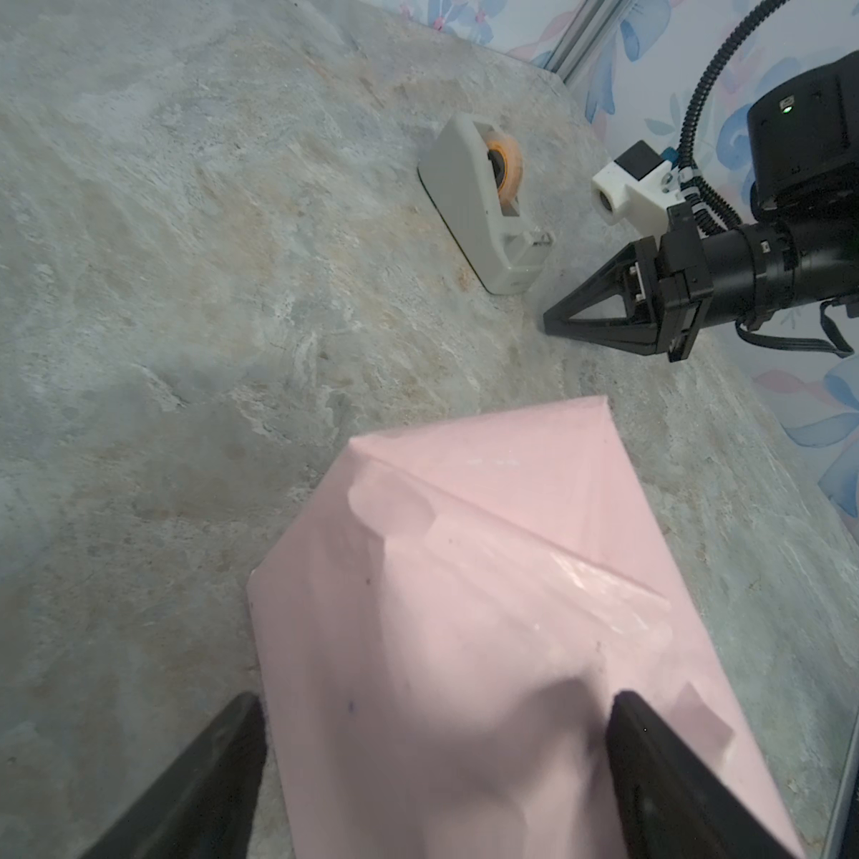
Operator: Lateral offset, tool tip to the pink paper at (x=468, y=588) in metres?
Robot: 0.006 to the right
Operator: Point the gripper at the pink paper: going by the camera picture, up or down?
Robot: up
Operator: Along the direction of approach, how far does the pink paper lie ahead of the tips in metres?
Robot: 0.010
